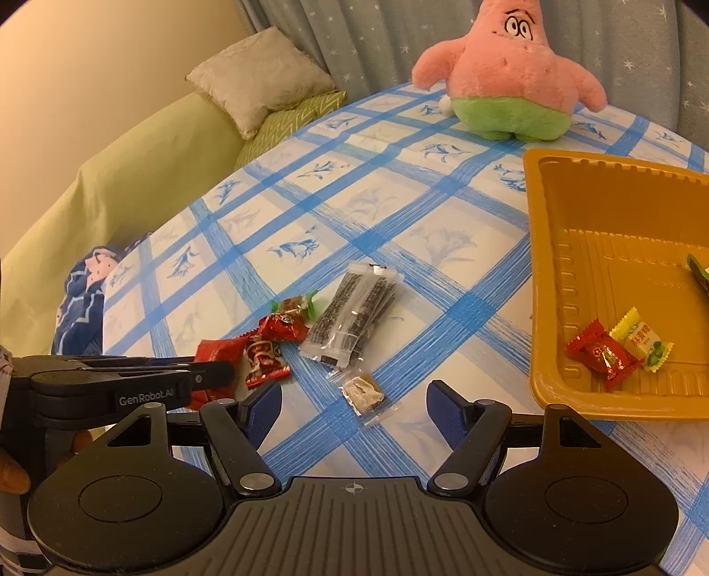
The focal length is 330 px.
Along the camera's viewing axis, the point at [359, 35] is 80.7 centimetres out.
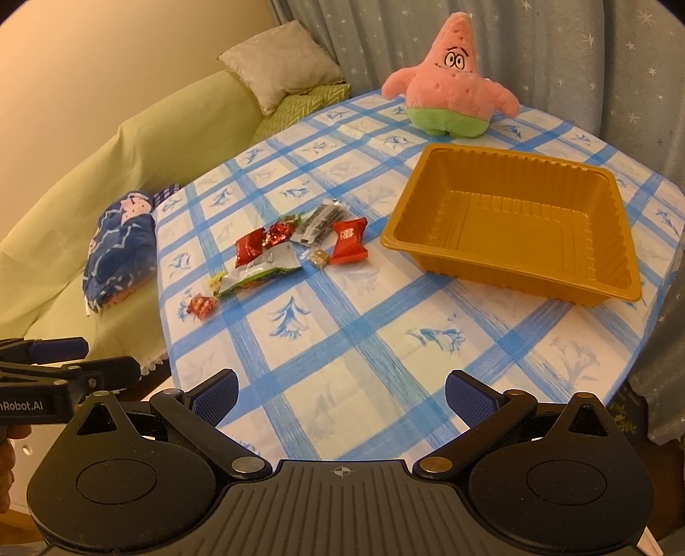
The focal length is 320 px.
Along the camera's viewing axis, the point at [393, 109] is 65.2 centimetres out.
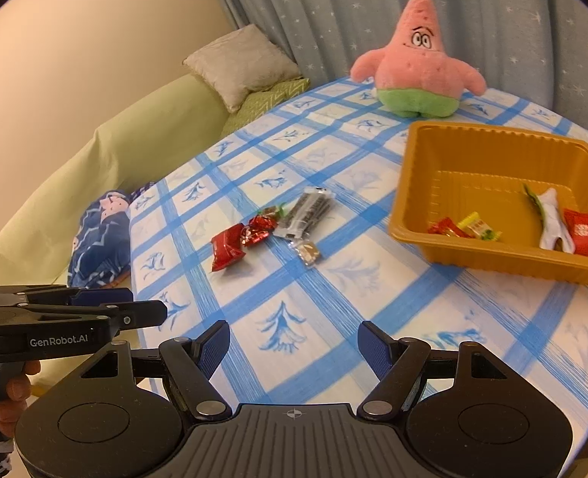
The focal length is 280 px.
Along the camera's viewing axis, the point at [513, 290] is 21.2 centimetres out.
